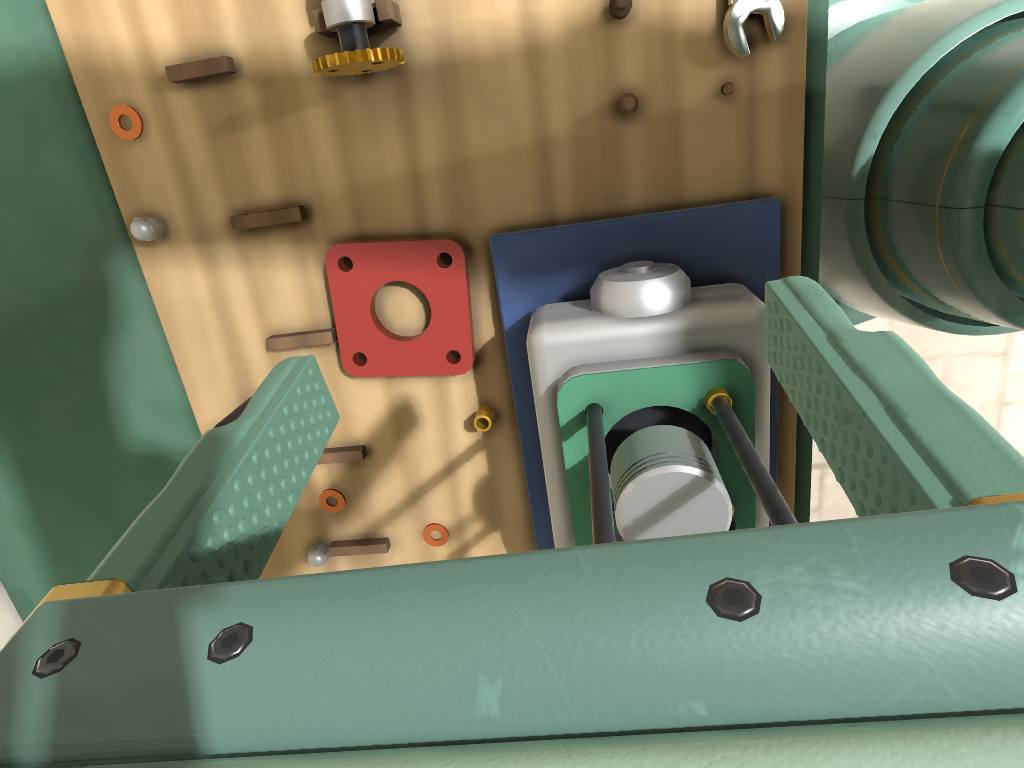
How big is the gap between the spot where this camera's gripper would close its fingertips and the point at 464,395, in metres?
0.257

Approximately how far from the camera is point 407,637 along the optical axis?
2.38 inches

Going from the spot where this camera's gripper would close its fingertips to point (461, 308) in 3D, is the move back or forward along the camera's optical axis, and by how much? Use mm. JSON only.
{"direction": "forward", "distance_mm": 222}

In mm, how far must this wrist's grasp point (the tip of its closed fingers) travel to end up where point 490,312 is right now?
235

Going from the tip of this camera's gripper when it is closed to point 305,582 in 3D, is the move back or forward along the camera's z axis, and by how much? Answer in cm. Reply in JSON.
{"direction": "back", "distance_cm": 8.3}

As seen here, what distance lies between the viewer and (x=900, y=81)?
0.563m

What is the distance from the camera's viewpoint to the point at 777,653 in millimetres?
52

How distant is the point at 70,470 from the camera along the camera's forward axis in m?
0.475

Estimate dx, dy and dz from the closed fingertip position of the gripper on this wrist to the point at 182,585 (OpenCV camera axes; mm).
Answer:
(-58, 39, -53)

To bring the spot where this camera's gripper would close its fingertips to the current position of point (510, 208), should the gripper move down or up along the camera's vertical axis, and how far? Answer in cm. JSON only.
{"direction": "up", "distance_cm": 9.4}

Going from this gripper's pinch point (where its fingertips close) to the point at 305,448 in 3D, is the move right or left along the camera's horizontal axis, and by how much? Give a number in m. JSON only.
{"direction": "left", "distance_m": 0.053}

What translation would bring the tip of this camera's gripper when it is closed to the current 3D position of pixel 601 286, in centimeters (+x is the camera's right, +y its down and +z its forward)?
(4.1, -4.3, 16.8)

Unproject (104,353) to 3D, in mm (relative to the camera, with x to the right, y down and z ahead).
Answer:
(-285, -21, 434)

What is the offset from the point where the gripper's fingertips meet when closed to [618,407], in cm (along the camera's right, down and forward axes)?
(4.8, 1.9, 15.9)

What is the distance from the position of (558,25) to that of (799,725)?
0.347m

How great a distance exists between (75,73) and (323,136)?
145mm

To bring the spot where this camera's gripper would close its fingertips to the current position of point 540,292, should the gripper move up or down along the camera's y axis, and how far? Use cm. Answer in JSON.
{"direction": "up", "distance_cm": 4.6}

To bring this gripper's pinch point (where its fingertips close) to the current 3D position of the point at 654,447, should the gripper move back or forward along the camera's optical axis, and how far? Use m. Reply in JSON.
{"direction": "forward", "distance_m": 0.127}

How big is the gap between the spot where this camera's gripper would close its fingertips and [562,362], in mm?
168

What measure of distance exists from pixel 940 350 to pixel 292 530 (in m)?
1.222
